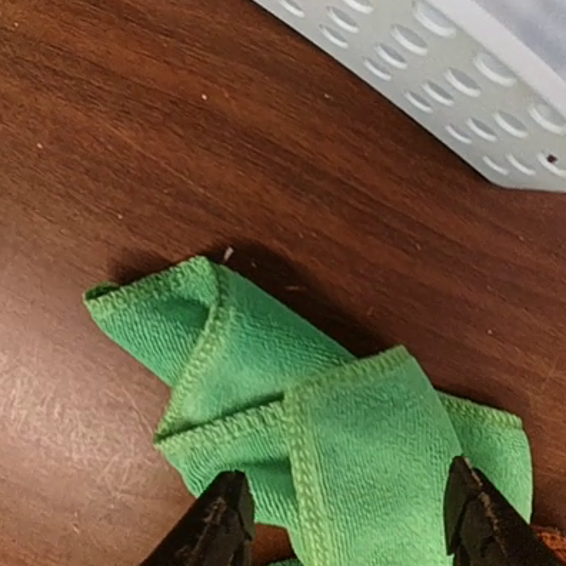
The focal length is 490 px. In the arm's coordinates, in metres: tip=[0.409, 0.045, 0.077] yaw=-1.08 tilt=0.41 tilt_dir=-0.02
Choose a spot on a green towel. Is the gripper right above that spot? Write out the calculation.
Green towel: pixel (343, 442)
Spot straight below the gripper: (326, 435)
Gap right in the image ≈ 0.005 m
Gap up in the image ≈ -0.004 m
Image right, in the arm's axes = (cos(yaw), sin(yaw)) = (cos(-1.08), sin(-1.08)) = (0.471, -0.882)
Image up, in the arm's axes = (-sin(yaw), cos(yaw)) = (0.882, 0.471)
Move = gap right × image right + gap up × image up = 0.005 × (0.471, -0.882) + (-0.004) × (0.882, 0.471) = (-0.001, -0.006) m
New position = tip + move = (0.409, 0.045) + (-0.001, -0.006) = (0.408, 0.039) m
Distance to move = √((-0.001)² + (-0.006)²) = 0.006 m
Lined up (within 0.02 m)? 0.006 < 0.02, so yes
